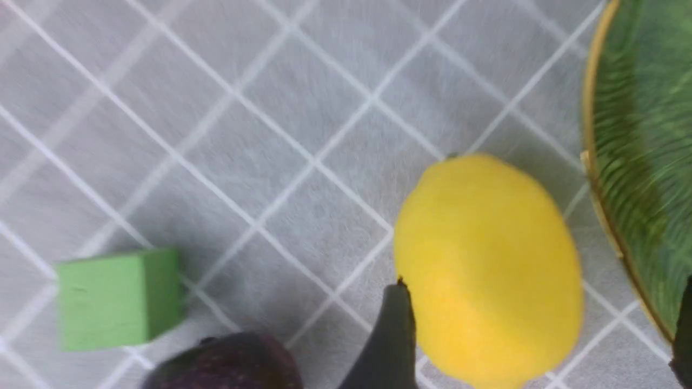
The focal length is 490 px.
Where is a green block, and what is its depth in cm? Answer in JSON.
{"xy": [119, 295], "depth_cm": 19.1}
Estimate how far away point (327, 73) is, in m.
0.23
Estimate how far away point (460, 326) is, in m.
0.16
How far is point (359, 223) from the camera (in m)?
0.22
